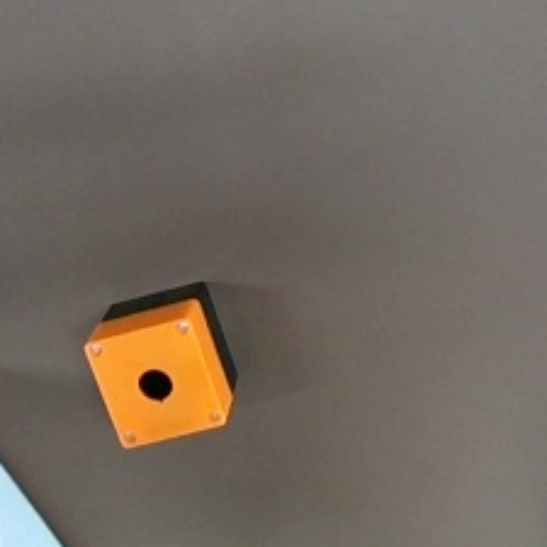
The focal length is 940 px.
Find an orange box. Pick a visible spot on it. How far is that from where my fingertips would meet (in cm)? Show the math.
Where the fingertips would meet: at (276, 509), depth: about 16.4 cm
Orange box: at (156, 351), depth: about 59.1 cm
Ahead = object depth - fingertip depth = 59.1 - 16.4 = 42.7 cm
Right of the fingertips: about -10.3 cm
Down from the fingertips: about 5.6 cm
Distance = sqrt(ahead^2 + right^2 + down^2) = sqrt(42.7^2 + (-10.3)^2 + 5.6^2) = 44.3 cm
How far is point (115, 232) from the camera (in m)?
0.638
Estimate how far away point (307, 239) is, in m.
0.634
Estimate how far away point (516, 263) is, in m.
0.633
